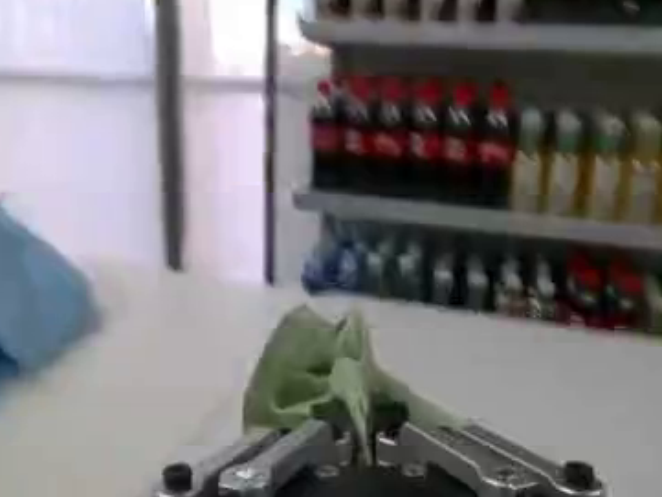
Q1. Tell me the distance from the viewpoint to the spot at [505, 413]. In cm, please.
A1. 42.8cm.

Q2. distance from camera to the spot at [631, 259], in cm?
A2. 137.6cm.

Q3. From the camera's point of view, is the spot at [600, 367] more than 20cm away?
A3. Yes.

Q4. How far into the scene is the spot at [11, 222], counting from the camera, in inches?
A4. 20.1in.

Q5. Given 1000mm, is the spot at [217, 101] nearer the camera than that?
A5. No.

